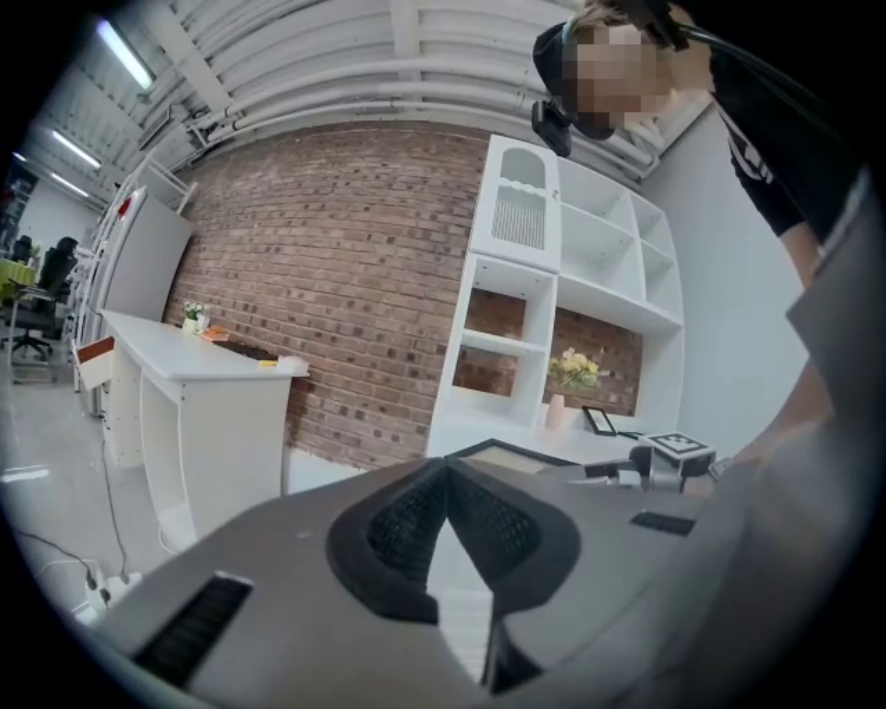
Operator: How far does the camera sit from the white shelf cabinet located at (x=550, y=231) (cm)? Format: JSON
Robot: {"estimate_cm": 59}
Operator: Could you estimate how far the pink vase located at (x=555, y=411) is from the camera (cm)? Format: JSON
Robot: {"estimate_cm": 68}
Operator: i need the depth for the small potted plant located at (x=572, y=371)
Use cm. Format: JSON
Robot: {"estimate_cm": 68}
